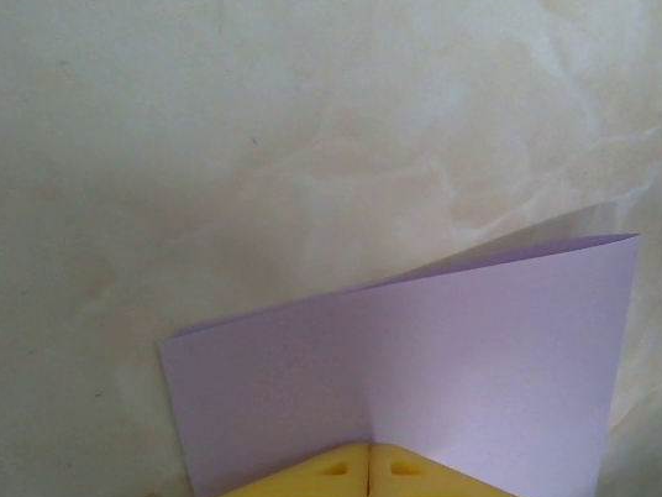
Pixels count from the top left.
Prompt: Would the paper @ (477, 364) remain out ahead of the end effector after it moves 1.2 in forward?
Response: no

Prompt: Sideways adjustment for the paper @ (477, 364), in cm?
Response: right by 2.2

